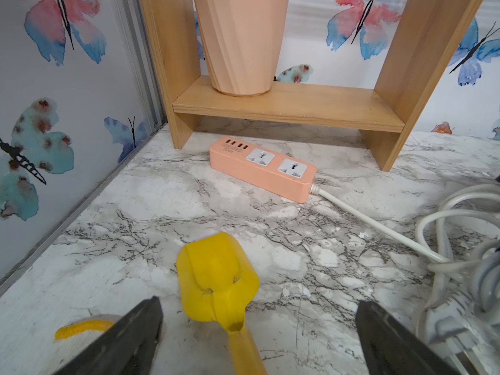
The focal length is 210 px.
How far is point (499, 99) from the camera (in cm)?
42.6
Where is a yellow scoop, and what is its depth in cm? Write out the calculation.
Pixel: (218, 276)
Endpoints: (184, 312), (249, 302)
Span in pixels = √((249 − 184)² + (312 − 302)²) = 66 px
Physical span ≈ 5.1 cm
Distance = focal length × physical span / span in pixels = 210 × 5.1 / 66 = 16.2 cm
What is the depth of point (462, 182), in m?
0.341
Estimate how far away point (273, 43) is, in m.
0.307
